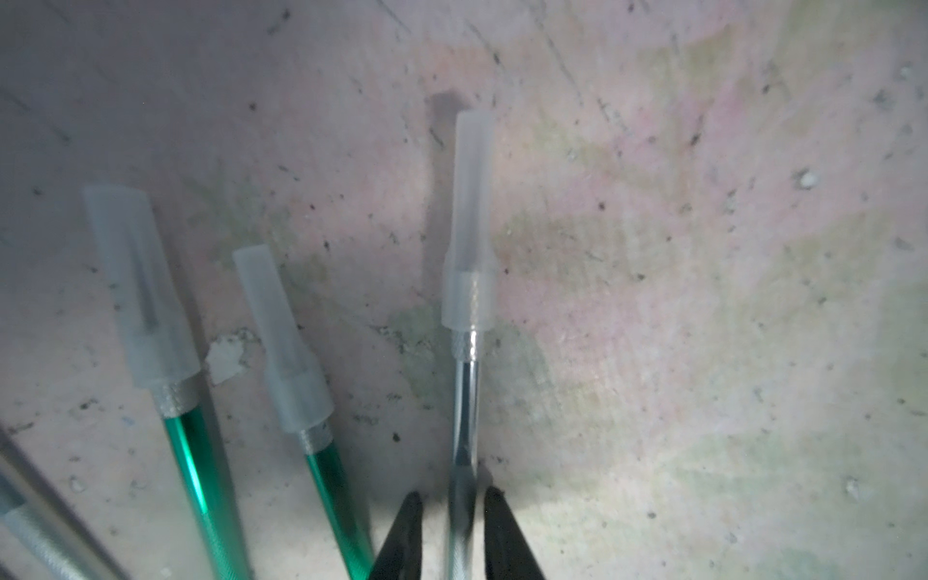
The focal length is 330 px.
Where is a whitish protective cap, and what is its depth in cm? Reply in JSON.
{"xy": [162, 359], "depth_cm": 7.7}
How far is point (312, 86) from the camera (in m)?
0.065
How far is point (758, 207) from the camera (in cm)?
7.4
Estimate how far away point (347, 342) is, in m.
0.079
